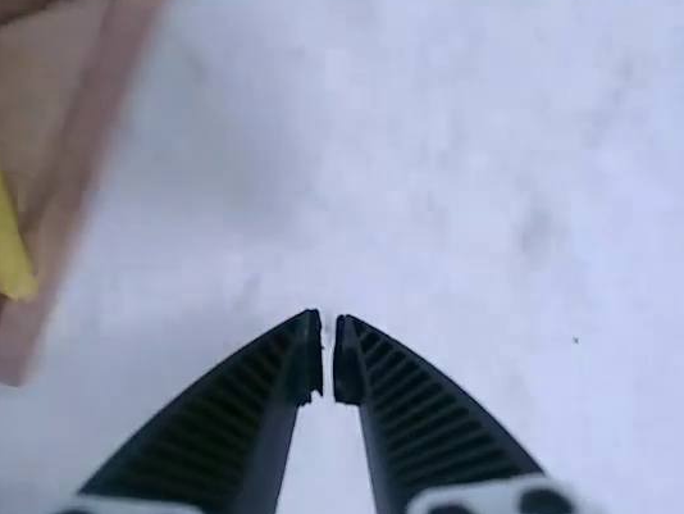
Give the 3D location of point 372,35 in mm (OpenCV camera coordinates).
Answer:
(7, -52, 136)

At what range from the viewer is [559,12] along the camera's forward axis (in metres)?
0.13

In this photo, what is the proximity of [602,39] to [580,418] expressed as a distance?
0.340 feet

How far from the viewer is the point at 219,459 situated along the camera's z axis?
3.51 inches

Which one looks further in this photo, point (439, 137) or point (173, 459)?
point (439, 137)

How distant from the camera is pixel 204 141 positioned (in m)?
0.14

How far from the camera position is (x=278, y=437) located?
0.10 metres

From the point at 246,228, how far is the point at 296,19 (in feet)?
0.17

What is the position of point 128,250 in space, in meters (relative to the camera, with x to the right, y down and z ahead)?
(-0.057, -0.002, 0.155)

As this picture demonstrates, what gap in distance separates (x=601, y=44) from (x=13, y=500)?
8.37 inches

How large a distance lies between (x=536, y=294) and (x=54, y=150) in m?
0.13

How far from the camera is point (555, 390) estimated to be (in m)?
0.16

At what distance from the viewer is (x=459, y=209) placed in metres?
0.15

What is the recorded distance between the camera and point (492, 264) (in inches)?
6.03

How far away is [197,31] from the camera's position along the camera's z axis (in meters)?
0.14

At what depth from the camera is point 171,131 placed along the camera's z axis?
145 mm

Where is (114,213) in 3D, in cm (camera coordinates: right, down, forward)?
(-5.9, -1.1, 15.2)

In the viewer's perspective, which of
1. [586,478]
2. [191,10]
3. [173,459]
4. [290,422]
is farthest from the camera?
[586,478]

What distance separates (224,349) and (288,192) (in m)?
0.05

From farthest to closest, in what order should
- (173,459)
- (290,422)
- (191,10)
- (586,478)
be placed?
(586,478), (191,10), (290,422), (173,459)

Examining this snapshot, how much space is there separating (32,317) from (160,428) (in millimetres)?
87

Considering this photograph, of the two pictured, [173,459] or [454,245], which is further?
[454,245]
